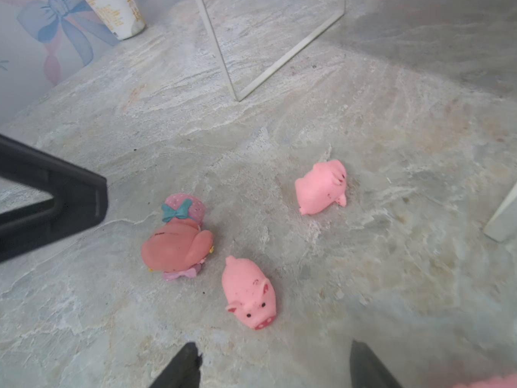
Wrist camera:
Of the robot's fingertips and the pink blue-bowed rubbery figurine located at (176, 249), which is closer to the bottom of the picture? The robot's fingertips are nearer the bottom of the picture than the pink blue-bowed rubbery figurine located at (176, 249).
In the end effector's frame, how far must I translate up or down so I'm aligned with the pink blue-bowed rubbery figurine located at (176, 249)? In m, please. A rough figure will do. Shift 0.02 metres down.
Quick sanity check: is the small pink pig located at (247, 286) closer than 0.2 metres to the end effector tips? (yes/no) Yes.
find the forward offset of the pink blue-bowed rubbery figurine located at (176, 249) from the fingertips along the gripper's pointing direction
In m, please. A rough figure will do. About 0.10 metres along the axis.
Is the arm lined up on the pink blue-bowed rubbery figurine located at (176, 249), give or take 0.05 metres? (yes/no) No.
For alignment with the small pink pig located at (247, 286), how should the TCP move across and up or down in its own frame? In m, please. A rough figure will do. Go 0.02 metres left and 0.03 metres down.
